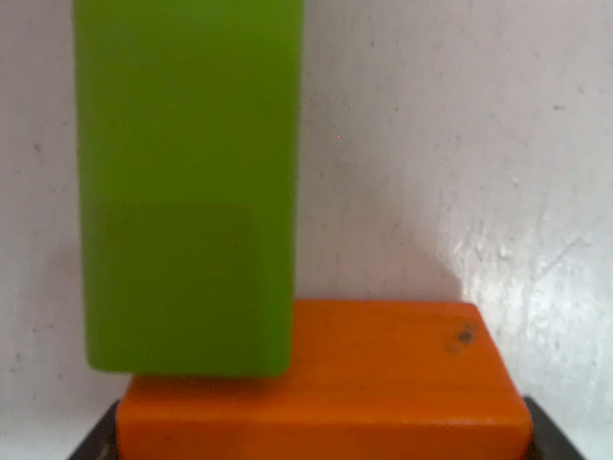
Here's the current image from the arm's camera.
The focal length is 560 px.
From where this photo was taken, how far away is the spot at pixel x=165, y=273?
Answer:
7.9 cm
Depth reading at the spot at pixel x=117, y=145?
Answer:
7.3 cm
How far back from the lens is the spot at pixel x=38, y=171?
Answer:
10.4 cm
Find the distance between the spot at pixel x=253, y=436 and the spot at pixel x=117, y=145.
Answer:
4.3 cm
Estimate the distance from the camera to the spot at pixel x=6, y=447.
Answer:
12.4 cm
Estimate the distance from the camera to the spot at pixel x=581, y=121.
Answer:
10.2 cm
